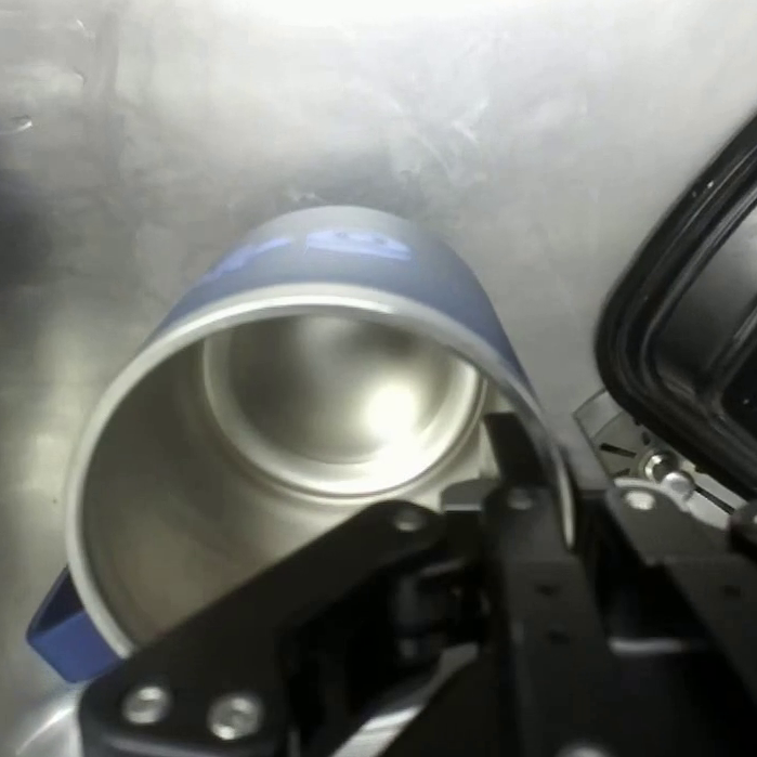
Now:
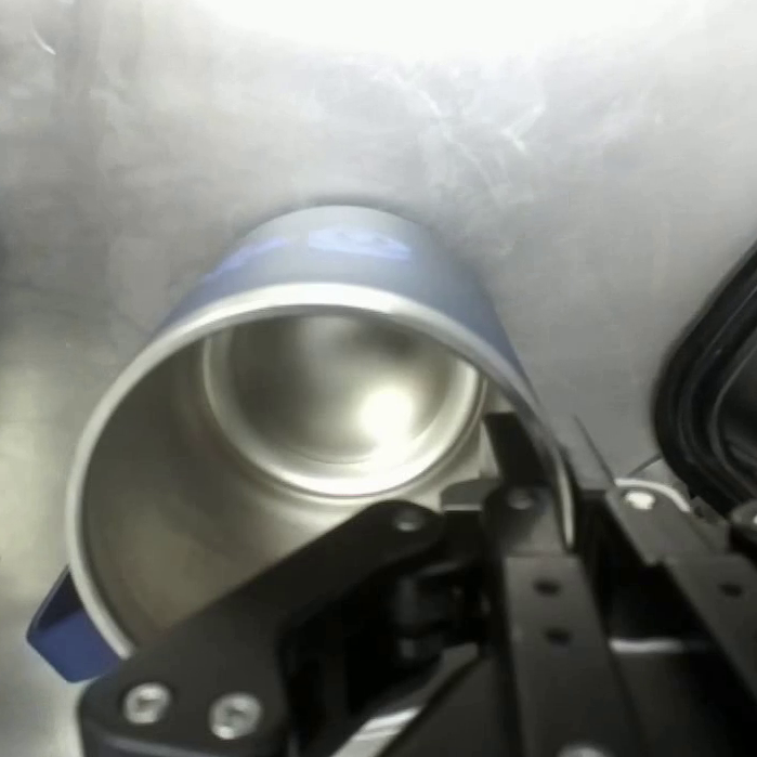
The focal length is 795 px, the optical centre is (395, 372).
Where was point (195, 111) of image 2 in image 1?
[200, 120]
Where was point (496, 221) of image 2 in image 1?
[453, 199]
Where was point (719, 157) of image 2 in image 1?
[635, 136]
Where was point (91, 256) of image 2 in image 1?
[120, 244]
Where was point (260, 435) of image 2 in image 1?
moved
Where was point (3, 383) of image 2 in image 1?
[54, 353]
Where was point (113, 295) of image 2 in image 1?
[139, 275]
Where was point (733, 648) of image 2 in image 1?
on the gripper
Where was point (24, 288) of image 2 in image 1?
[66, 274]
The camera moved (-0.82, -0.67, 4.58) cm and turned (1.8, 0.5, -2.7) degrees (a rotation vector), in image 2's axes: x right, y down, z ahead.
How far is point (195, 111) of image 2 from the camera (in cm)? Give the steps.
Same point in image 1: (200, 120)
Lens distortion: small
Corrected for the turn = (200, 120) rotated by (-1.8, -0.5, 2.7) degrees = (206, 138)
Disparity in y = 138 - 111 = 27 px
Pixels from centre = 138 - 372 = -234 px
Depth = (focal length * move down - pixels from centre * move ahead) / disparity = (795 * (-0.67) - (-234) * 4.58) / 27 = (-532.65 - (-1071.72)) / 27 = 539.07 / 27 = 20.0 cm
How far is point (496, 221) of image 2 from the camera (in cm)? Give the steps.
Same point in image 1: (453, 199)
Lens distortion: small
Corrected for the turn = (453, 199) rotated by (-1.8, -0.5, 2.7) degrees = (453, 228)
Disparity in x = 453 - 496 = -43 px
Pixels from centre = 453 - 395 = 58 px
Depth = (focal length * move right - pixels from centre * move ahead) / disparity = (795 * (-0.82) - 58 * 4.58) / (-43) = (-651.9 - 265.64) / (-43) = -917.54 / (-43) = 21.3 cm
